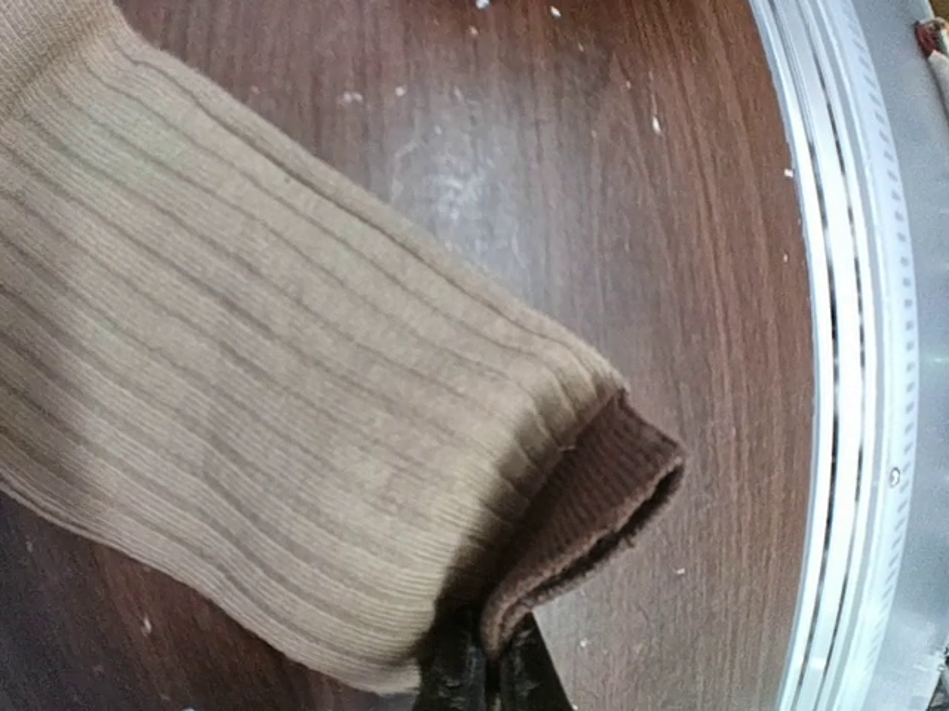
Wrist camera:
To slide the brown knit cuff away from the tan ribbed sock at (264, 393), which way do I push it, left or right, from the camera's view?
right
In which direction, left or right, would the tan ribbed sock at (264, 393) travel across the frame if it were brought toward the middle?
right
